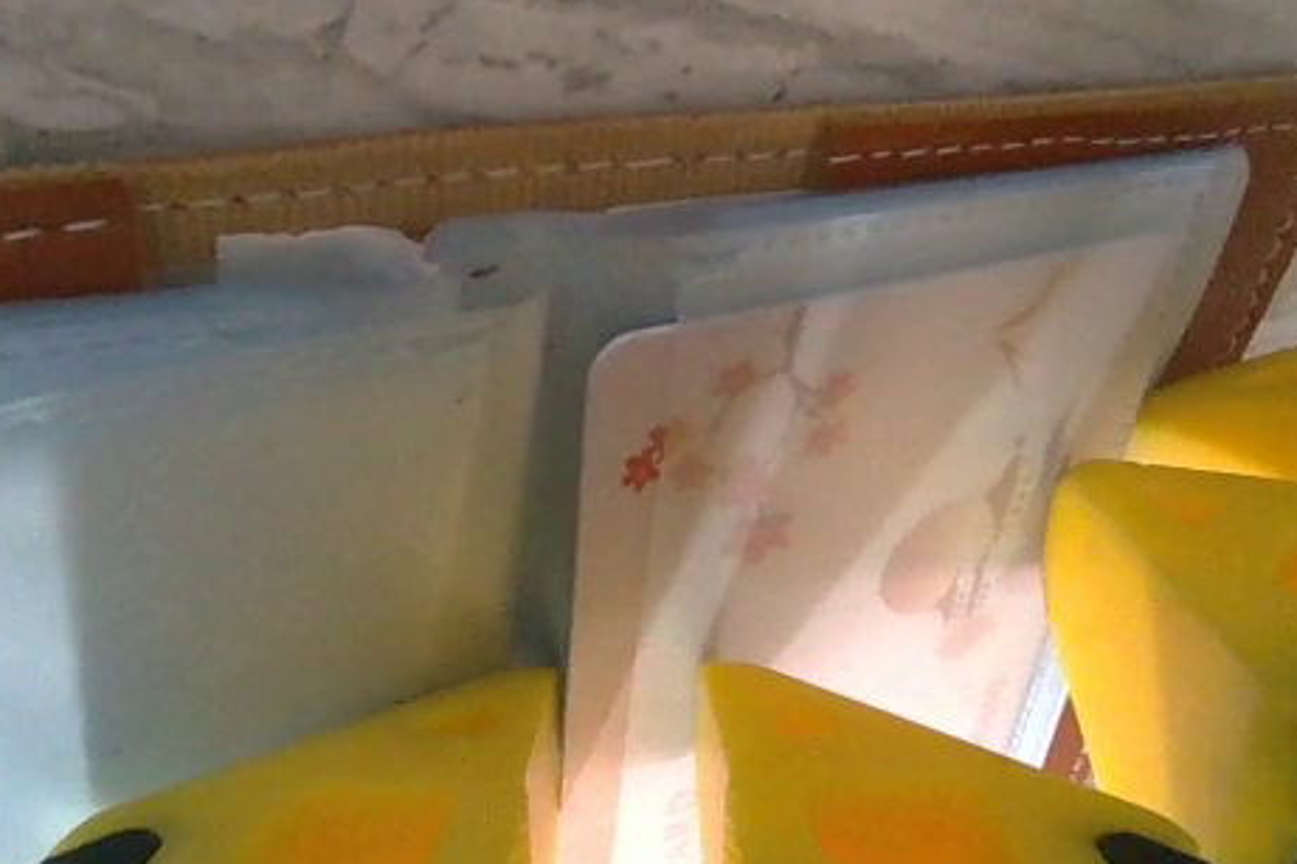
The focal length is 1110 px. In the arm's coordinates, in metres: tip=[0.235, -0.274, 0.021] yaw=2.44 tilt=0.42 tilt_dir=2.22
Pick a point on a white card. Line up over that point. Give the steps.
White card: pixel (879, 448)
Going straight down, the gripper lands at: (625, 724)
Gap right in the image ≈ 0.021 m
Gap up in the image ≈ 0.024 m
Image right, in the arm's axes = (cos(yaw), sin(yaw)) = (cos(2.44), sin(2.44)) = (-0.764, 0.645)
Image up, in the arm's axes = (-sin(yaw), cos(yaw)) = (-0.645, -0.764)
Move = gap right * image right + gap up * image up = 0.021 * (-0.764, 0.645) + 0.024 * (-0.645, -0.764) = (-0.032, -0.005) m
Goal = tip + move = (0.235, -0.274) + (-0.032, -0.005) = (0.203, -0.279) m
Length of the move = sqrt((-0.032)^2 + (-0.005)^2) = 0.032 m
Lined up before moving (within 0.02 m)? 0.032 >= 0.02, so no
